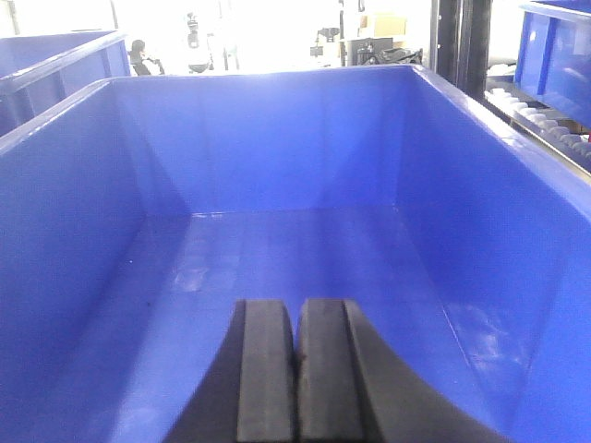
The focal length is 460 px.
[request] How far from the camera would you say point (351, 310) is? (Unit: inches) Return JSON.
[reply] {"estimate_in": 4.1}
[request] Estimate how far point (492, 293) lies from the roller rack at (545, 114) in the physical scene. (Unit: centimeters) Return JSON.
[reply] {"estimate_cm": 70.7}
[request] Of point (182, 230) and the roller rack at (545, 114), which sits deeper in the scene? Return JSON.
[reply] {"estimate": "roller rack at (545, 114)"}
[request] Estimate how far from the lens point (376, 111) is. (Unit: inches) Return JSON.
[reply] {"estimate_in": 20.1}
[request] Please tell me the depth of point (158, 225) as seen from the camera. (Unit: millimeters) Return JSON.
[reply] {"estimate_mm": 532}
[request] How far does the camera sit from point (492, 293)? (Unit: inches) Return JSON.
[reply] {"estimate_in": 12.1}
